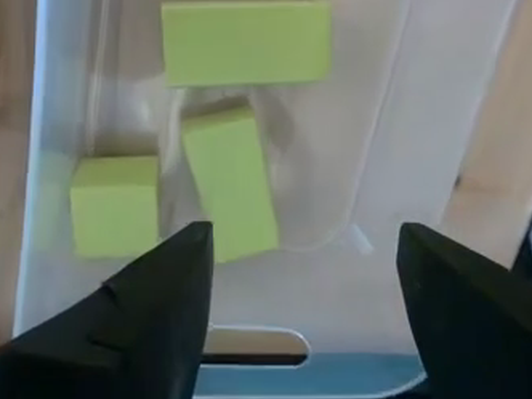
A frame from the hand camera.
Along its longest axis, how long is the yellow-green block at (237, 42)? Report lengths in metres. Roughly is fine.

about 0.06 meters

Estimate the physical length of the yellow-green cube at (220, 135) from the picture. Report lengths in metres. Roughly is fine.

about 0.06 meters

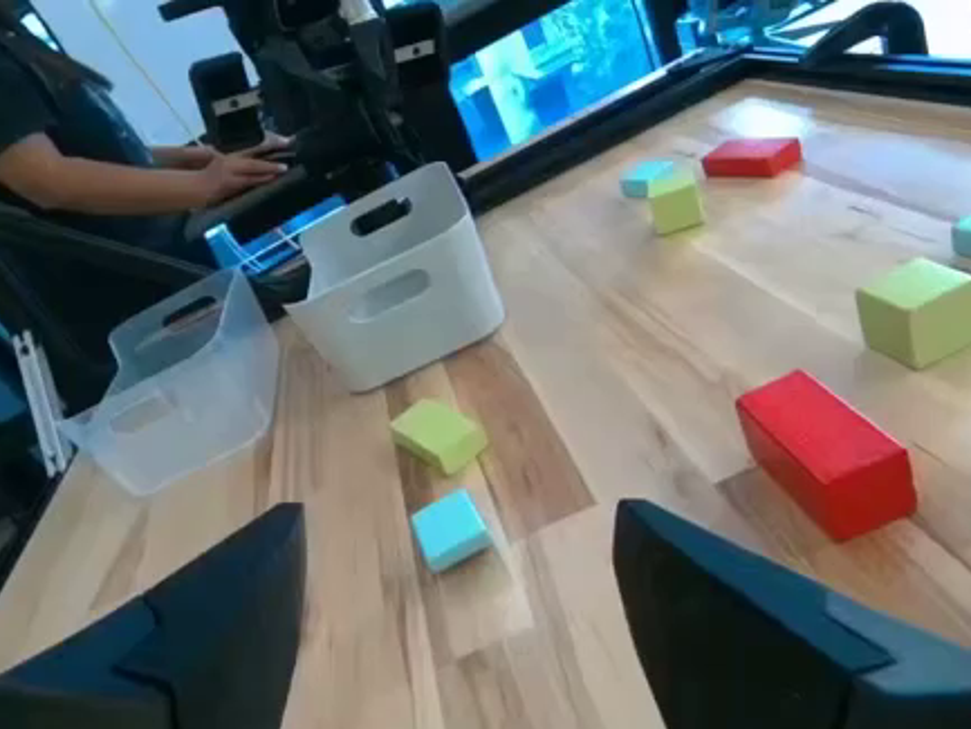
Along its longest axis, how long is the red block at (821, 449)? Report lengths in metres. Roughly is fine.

about 0.07 meters

